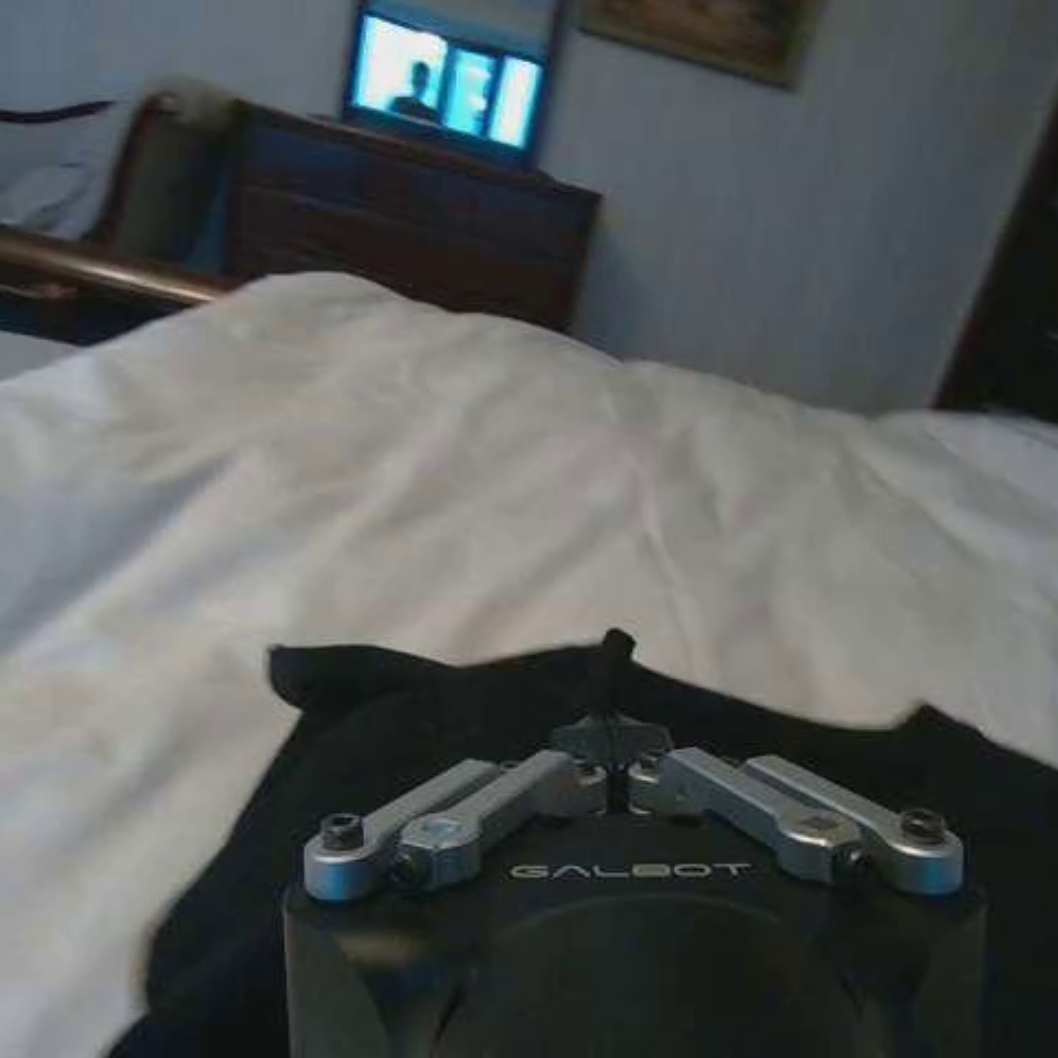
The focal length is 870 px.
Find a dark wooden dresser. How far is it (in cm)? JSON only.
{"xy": [448, 230], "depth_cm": 274.0}
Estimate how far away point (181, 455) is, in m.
0.525
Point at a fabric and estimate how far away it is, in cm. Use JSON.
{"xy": [316, 457], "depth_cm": 60.0}
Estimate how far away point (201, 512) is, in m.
0.488
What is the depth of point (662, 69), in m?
3.050
